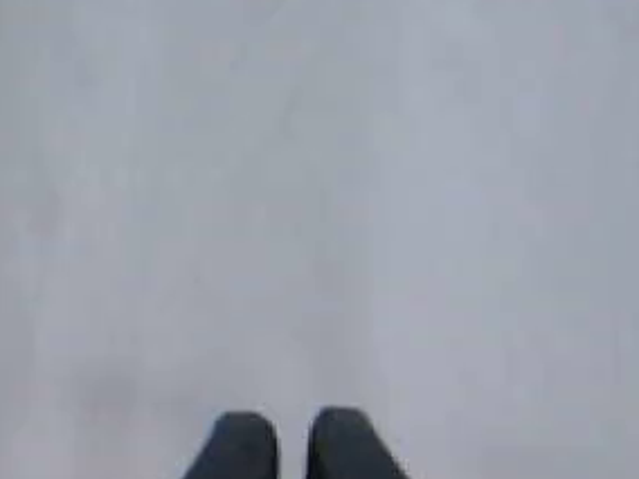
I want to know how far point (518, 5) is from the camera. 65.1 cm
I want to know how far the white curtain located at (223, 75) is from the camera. 67.4 cm
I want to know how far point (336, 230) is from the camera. 68.8 cm
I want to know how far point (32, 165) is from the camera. 69.3 cm
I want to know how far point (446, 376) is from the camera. 70.0 cm
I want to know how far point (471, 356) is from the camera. 69.6 cm
